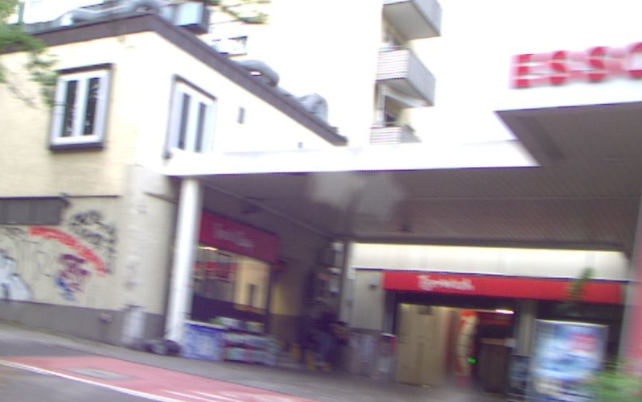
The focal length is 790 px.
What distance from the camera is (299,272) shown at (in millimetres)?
25707

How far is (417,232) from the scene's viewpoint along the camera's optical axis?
25.0m

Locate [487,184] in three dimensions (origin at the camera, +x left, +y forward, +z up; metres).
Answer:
(-3.57, 18.32, 0.29)

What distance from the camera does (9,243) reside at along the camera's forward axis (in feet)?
64.1

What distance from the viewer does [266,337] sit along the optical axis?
76.2 ft

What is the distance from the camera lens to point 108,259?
18072 mm

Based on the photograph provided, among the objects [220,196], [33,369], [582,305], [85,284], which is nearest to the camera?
[33,369]

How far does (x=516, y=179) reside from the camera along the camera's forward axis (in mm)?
17352

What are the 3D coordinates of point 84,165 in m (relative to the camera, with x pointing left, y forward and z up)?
(5.70, 18.80, 0.86)

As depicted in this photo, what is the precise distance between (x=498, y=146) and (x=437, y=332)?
18.8 meters

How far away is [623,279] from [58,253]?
1672 centimetres

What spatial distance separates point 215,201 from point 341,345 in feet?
21.9

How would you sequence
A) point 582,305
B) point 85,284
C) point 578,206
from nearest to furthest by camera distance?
1. point 85,284
2. point 578,206
3. point 582,305

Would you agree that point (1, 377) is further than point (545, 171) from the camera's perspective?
No

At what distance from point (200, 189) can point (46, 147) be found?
4.19m

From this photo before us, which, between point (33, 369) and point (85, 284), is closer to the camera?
point (33, 369)

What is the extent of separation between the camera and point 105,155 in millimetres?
18534

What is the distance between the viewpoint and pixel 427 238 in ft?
84.7

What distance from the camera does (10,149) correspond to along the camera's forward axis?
20.1 metres

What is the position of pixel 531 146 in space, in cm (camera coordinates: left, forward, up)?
(-339, 1398, 82)

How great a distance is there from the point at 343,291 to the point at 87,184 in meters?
10.8

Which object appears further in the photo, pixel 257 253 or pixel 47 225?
pixel 257 253

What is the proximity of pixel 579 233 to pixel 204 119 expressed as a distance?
10481 mm
